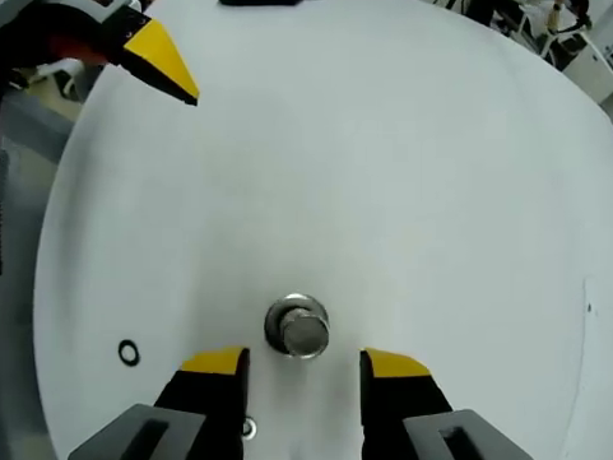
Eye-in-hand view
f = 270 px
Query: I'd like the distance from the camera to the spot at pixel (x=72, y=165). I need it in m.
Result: ~0.17 meters.
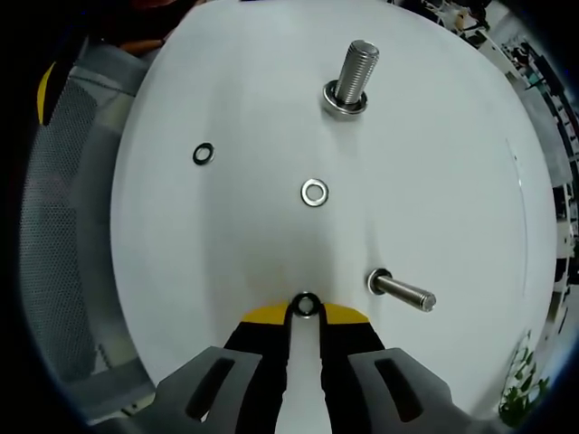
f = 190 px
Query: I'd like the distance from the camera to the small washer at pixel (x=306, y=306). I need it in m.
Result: ~0.12 meters.
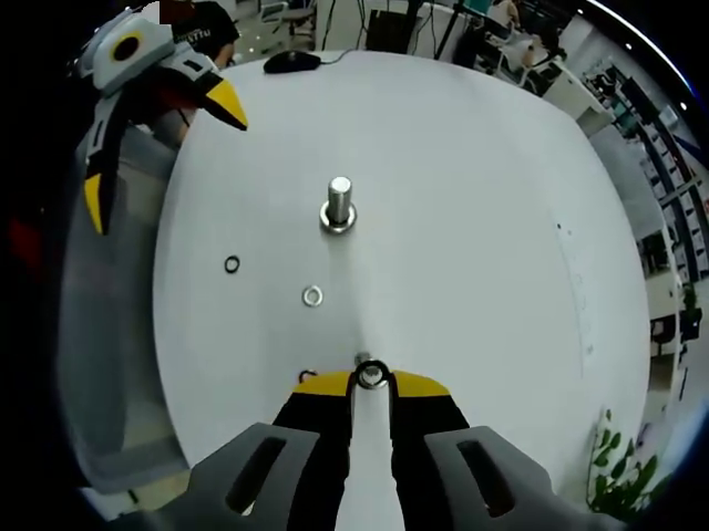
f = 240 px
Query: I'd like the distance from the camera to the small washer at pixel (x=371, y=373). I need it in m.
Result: ~0.13 meters.
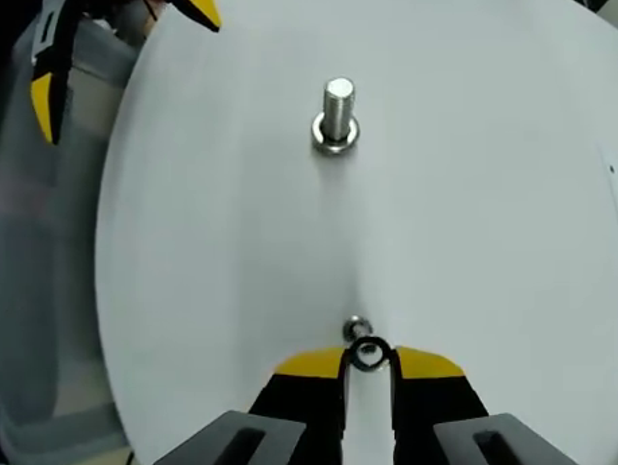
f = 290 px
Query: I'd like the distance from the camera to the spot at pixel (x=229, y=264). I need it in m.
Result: ~0.20 meters.
